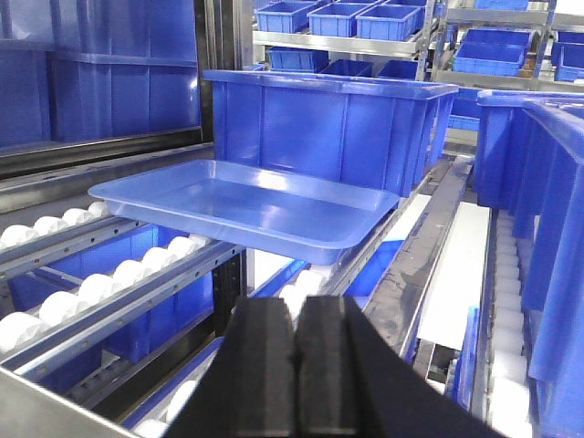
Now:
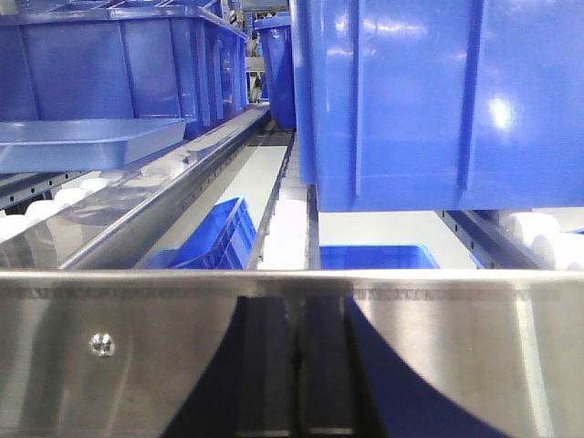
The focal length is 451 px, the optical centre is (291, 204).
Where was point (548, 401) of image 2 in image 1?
out of view
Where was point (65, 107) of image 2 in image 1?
[283, 157]
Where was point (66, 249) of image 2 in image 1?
hidden
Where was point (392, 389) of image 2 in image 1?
on the gripper
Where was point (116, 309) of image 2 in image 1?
out of view
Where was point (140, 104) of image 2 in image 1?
[348, 168]
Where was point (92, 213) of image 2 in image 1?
hidden
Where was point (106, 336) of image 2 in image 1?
out of view
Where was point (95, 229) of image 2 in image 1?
hidden
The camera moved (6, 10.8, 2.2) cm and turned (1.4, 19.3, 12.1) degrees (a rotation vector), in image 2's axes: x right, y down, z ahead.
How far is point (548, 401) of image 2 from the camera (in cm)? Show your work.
Match in image 1: out of view, so can't triangulate
Depth: about 18.3 cm
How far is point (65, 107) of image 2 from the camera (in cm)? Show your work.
Match in image 1: (283, 157)
Lens distortion: small
Without the rotation = (283, 157) rotated by (-1.4, -19.3, -12.1) degrees = (116, 185)
Disparity in y = 185 - 107 = 78 px
Pixels from centre = 185 - 204 = -19 px
Depth = (focal length * move down - pixels from centre * move ahead) / disparity = (451 * 10.8 - (-19) * 2.2) / 78 = (4870.8 - (-41.8)) / 78 = 4912.6 / 78 = 63.0 cm
